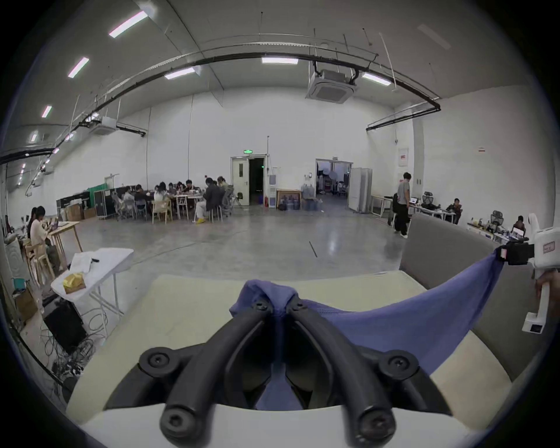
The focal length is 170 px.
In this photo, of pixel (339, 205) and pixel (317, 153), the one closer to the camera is pixel (317, 153).
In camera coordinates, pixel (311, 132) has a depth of 6.23 m.
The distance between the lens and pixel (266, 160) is 6.43 m.
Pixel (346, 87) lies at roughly 2.57 m from the camera.
